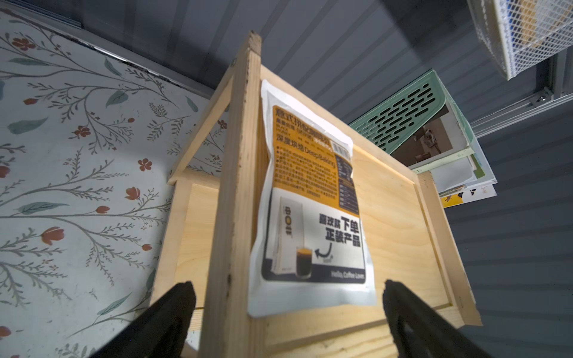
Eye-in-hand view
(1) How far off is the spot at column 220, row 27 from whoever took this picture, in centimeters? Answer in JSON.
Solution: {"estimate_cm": 31.2}
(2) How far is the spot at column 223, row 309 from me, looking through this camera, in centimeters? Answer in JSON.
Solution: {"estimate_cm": 6.7}
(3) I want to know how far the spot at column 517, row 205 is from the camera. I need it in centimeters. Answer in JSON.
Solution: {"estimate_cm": 52.0}
